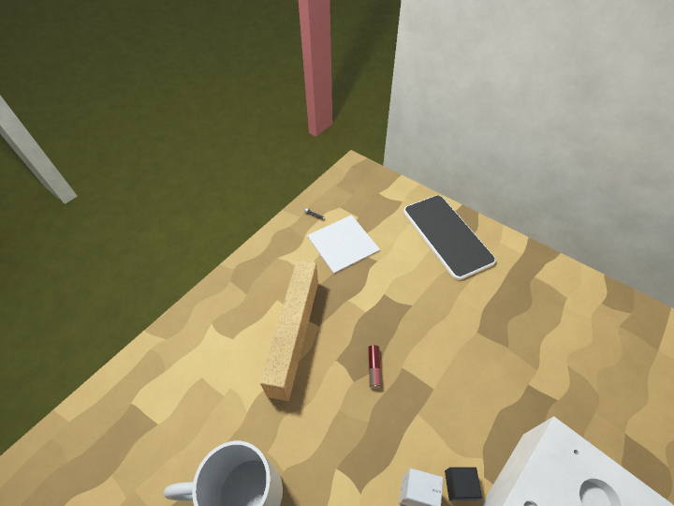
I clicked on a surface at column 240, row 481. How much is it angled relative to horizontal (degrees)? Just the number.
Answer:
0
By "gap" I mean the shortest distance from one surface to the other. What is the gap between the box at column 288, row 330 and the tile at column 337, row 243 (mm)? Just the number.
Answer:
27
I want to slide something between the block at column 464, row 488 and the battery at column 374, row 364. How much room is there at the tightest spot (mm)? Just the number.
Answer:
107
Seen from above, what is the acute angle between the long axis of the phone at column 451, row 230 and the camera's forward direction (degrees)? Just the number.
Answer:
24
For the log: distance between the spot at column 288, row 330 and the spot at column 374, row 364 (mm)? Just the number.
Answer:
112
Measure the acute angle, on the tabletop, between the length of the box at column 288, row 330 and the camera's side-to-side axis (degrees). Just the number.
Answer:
80
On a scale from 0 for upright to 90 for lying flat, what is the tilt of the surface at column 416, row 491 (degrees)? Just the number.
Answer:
90
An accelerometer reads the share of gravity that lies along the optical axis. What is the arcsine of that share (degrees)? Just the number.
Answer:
54
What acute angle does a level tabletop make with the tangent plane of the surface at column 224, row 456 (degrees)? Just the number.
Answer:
90
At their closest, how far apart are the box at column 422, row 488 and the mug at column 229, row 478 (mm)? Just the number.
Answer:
120
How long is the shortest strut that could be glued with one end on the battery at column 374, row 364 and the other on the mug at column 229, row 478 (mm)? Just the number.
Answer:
135
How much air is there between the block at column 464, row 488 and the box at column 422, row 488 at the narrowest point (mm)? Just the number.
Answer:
16
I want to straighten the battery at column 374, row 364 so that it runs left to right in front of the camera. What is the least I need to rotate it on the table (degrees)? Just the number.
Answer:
89
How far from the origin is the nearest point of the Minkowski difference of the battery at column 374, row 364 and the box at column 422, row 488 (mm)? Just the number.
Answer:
94
